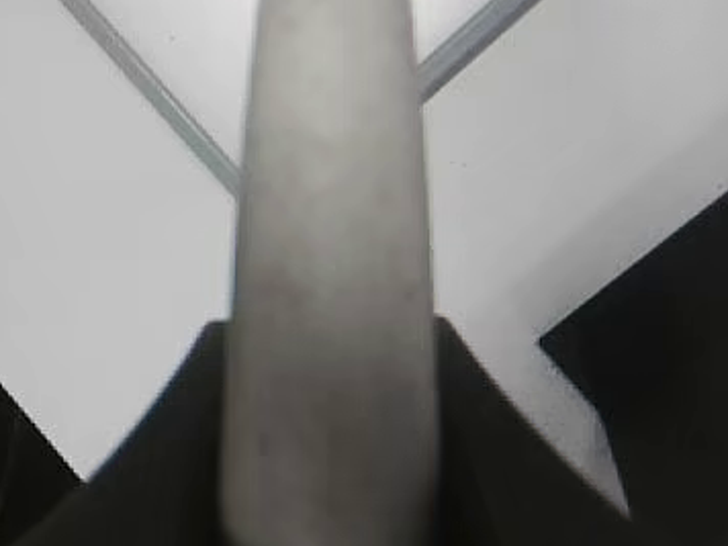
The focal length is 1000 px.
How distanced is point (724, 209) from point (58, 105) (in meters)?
0.227

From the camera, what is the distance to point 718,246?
312 mm

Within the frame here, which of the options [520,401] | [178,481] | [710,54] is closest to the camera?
[178,481]

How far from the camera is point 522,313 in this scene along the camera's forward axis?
0.341 m

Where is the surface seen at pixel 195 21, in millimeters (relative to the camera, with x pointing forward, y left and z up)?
(331, 57, 85)

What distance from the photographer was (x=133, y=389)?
1.206 ft

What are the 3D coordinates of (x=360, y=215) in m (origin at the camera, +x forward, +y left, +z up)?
(0.092, 0.000, 0.005)

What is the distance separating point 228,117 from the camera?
13.27 inches

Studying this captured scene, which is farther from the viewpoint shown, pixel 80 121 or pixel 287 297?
pixel 80 121

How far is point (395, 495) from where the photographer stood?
0.294 ft

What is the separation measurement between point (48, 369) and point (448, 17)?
193 millimetres

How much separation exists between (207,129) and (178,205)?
0.030m

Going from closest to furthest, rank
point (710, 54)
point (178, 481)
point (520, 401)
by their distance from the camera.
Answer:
point (178, 481) < point (710, 54) < point (520, 401)

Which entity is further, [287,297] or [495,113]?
[495,113]

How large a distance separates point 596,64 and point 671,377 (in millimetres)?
100

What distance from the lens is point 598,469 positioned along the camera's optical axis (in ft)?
1.139

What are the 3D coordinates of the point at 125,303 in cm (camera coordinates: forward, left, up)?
(36.1, 8.6, -1.1)

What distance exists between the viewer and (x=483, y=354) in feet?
1.135

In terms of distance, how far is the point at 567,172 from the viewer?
328 millimetres

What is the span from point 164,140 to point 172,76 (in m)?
0.023

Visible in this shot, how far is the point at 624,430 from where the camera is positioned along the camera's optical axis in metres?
0.301

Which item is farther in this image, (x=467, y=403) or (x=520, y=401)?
(x=520, y=401)
